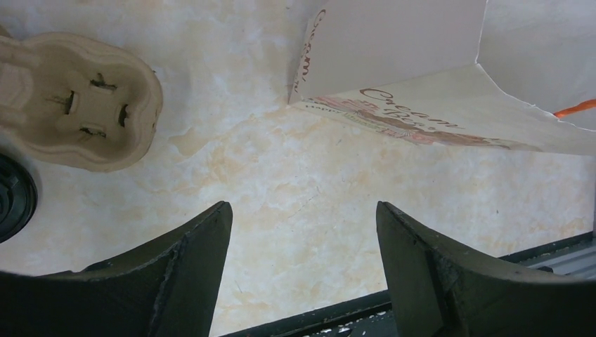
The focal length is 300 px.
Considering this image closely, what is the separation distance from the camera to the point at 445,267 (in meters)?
0.076

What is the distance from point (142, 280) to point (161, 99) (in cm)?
24.6

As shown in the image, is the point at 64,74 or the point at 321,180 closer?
the point at 64,74

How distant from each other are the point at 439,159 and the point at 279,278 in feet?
0.989

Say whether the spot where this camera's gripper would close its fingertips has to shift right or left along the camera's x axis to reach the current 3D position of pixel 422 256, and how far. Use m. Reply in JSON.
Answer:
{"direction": "right", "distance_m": 0.036}

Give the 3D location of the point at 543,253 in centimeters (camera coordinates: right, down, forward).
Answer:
(47.3, 16.8, 58.9)

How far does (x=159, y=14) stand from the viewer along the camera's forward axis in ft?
1.054

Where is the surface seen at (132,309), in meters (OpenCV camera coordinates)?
(-0.037, 0.030, 0.065)

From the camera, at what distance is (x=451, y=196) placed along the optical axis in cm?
49.0

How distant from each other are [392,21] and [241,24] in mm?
211

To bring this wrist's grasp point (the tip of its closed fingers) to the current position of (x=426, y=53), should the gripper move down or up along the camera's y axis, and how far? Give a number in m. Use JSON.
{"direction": "up", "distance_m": 0.084}

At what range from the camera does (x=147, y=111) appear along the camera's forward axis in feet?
0.862

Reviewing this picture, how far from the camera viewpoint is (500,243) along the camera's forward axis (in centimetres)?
54.1

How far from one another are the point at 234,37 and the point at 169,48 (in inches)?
2.85

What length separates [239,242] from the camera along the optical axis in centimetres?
37.6

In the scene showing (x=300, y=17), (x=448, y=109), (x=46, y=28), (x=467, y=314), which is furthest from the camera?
(x=300, y=17)

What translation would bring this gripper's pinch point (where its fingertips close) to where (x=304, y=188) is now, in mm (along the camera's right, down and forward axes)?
(2, 7, 250)

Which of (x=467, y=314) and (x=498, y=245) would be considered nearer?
(x=467, y=314)

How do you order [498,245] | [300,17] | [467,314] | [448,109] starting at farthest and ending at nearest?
[498,245]
[300,17]
[448,109]
[467,314]

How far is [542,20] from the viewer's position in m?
0.279

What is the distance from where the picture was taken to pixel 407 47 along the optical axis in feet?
0.608

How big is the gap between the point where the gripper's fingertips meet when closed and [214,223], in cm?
4.5

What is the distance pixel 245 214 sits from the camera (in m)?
0.375

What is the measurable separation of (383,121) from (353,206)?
15.0cm

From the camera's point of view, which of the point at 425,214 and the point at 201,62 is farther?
the point at 425,214

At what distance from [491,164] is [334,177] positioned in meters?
0.297

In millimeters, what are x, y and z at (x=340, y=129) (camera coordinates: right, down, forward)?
(50, -52, 409)
